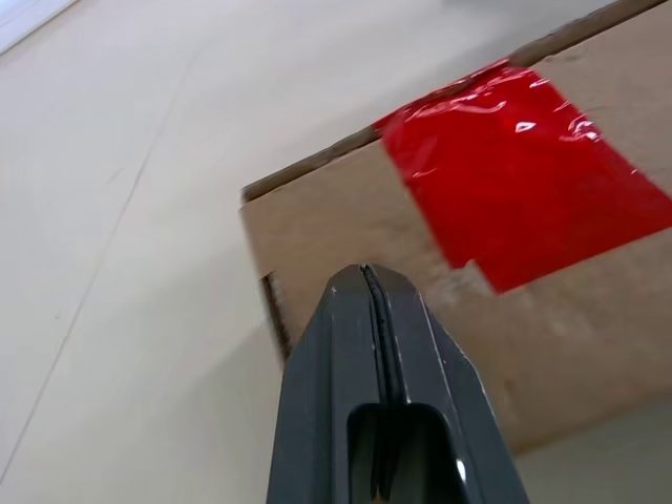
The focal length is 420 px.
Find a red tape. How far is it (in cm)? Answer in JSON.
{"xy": [523, 193], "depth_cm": 9.7}
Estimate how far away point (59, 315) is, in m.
0.220
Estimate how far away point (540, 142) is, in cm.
10.3
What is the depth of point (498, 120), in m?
0.111
